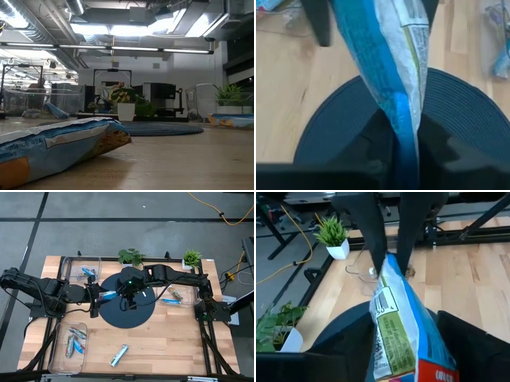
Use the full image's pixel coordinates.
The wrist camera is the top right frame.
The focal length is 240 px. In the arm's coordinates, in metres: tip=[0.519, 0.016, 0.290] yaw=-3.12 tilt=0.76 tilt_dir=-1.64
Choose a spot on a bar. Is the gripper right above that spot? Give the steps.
Bar: at (380, 40)
Where the gripper would land: (396, 117)
Offset right in the picture ≈ -0.011 m
Offset up in the picture ≈ 0.021 m
Picture right, in the arm's axes = (cos(yaw), sin(yaw)) = (cos(-3.12), sin(-3.12)) = (-1.000, -0.022)
Picture up, in the arm's axes = (-sin(yaw), cos(yaw)) = (0.022, -1.000)
Move = offset right × picture right + offset up × picture up = -0.011 × (-1.000, -0.022) + 0.021 × (0.022, -1.000) = (0.011, -0.021) m
Target = tip + move = (0.519, 0.016) + (0.011, -0.021) = (0.530, -0.005) m
Distance to move = √(0.011² + (-0.021)²) = 0.024 m
Lined up (within 0.02 m)? 0.024 ≥ 0.02, so no
